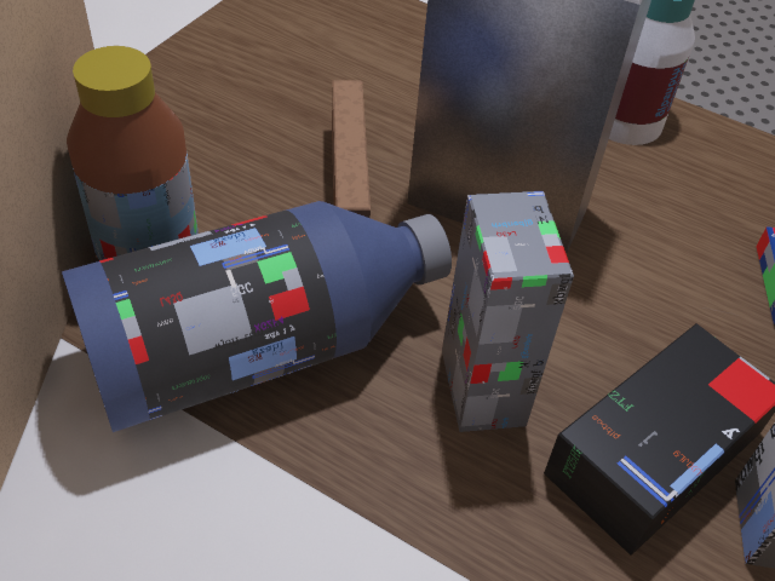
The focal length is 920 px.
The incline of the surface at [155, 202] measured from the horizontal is 90 deg.
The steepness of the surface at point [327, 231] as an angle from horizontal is 6 deg.
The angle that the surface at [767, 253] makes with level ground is 88 deg.
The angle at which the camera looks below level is 49 deg.
